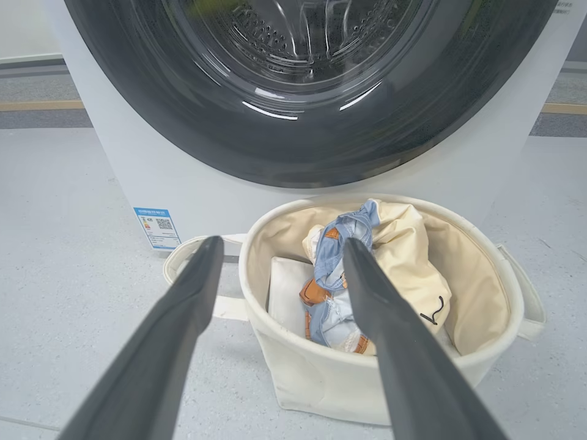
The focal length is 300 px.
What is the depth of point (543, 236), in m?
0.68
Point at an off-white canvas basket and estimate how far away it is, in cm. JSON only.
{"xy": [326, 379], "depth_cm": 32.2}
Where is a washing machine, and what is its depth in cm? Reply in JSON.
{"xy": [266, 102], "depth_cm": 38.6}
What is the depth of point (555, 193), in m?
0.80
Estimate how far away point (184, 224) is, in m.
0.57
